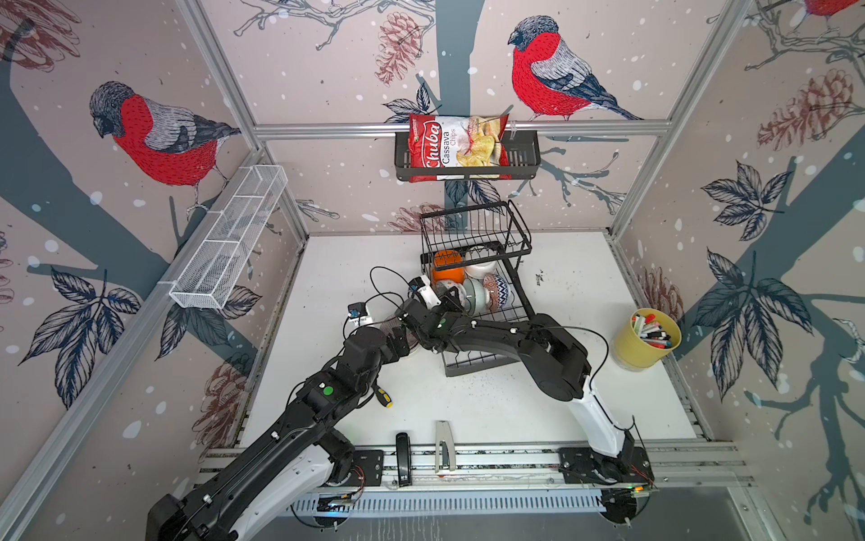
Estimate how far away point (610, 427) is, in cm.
61.1
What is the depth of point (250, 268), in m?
0.965
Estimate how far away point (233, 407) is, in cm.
87.3
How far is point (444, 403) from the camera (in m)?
0.846
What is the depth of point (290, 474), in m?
0.573
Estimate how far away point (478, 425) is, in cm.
81.0
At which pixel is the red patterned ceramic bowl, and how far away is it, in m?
(498, 289), 0.932 m
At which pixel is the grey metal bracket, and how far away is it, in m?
(443, 429), 0.780 m
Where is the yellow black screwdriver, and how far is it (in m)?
(381, 395), 0.835 m
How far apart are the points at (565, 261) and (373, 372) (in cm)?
79.8
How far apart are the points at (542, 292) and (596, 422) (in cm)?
51.0
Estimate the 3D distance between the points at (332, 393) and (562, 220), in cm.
101.0
